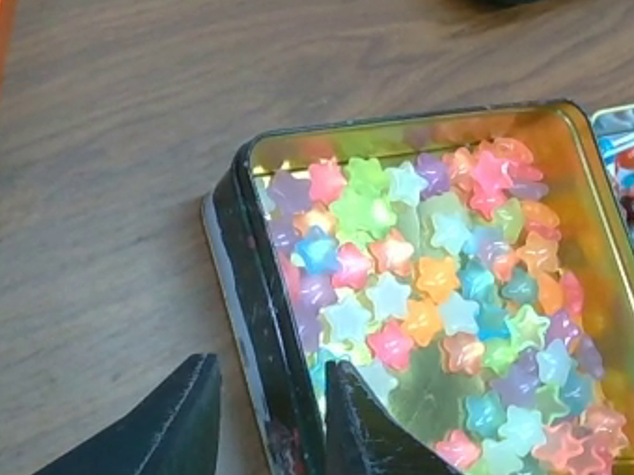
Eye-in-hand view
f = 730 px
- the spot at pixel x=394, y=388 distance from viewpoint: 306 millimeters
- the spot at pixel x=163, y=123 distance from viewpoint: 305 millimeters
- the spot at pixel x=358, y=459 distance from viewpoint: 91 millimeters
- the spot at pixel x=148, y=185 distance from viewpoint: 295 millimeters
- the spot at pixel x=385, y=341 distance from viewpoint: 309 millimeters
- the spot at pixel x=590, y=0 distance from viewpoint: 433 millimeters
